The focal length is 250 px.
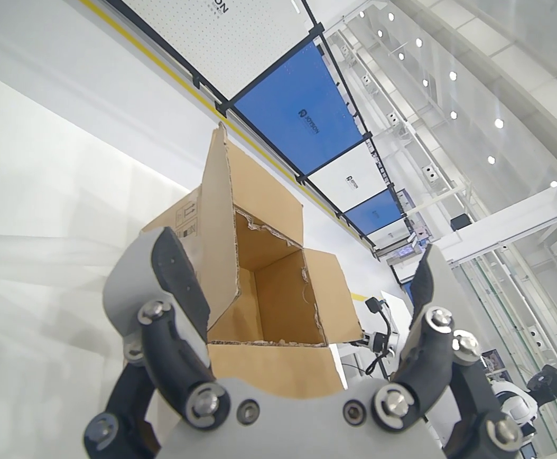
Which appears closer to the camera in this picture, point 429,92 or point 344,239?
point 344,239

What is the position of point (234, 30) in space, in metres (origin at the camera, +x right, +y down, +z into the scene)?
(-0.343, -1.525, 1.936)

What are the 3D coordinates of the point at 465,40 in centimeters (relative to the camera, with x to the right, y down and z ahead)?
(390.7, -399.2, 476.8)

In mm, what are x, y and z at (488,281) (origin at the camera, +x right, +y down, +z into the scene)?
(5111, 1267, 5579)

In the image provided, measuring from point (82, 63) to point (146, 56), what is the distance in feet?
2.045

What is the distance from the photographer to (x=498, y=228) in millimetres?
4386

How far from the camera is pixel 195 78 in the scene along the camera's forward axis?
7.139 feet

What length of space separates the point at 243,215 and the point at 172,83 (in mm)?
1980

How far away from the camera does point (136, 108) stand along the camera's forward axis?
1.516 m

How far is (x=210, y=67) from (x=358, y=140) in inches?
72.40

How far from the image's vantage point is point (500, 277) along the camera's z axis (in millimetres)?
5450

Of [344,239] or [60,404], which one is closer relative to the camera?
[60,404]

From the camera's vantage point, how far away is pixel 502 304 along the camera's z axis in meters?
5.309

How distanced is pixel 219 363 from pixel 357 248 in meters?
4.505

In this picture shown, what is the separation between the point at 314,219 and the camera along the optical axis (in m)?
3.295

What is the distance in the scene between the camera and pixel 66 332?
320 mm

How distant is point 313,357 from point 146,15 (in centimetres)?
239.0

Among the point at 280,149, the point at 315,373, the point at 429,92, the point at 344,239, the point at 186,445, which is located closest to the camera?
the point at 186,445

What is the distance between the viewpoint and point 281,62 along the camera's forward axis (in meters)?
2.185

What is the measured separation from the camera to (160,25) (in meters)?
1.830

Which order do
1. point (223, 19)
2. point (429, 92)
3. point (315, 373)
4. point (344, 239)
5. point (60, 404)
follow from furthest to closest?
point (429, 92) → point (344, 239) → point (223, 19) → point (315, 373) → point (60, 404)

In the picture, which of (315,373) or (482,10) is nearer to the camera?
(315,373)

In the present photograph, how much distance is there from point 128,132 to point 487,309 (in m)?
7.489
